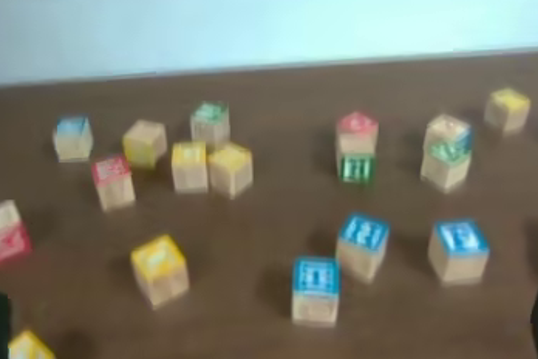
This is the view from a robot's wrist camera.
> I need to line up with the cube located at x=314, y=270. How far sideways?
4.1 cm right
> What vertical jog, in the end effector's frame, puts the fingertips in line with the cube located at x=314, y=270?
16.4 cm down
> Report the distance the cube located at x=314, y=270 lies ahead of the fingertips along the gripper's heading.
around 19.7 cm
